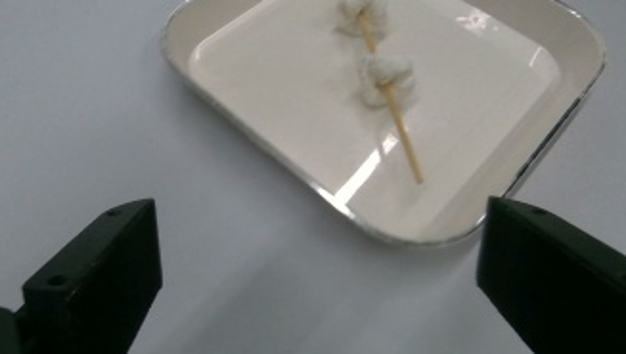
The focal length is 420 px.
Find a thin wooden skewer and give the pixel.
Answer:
(402, 132)

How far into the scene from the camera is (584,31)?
7.76 inches

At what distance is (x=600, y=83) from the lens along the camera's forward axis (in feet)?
0.68

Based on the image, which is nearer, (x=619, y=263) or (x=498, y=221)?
(x=619, y=263)

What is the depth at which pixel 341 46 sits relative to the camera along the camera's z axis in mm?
200

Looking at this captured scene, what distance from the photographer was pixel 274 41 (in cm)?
19.8

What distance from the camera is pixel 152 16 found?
0.665 ft

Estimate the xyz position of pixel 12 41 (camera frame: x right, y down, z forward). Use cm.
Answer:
(-14.2, -6.4, 18.6)

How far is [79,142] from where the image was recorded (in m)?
0.16

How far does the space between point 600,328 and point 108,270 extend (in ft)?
0.28

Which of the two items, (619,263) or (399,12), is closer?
(619,263)

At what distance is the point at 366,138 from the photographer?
0.18m

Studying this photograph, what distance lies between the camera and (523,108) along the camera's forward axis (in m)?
0.19

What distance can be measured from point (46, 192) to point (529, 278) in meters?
0.16

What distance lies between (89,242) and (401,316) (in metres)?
0.11

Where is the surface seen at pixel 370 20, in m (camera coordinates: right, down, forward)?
(0.028, -0.077, 0.211)

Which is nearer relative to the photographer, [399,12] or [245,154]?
[245,154]

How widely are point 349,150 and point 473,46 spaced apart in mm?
88
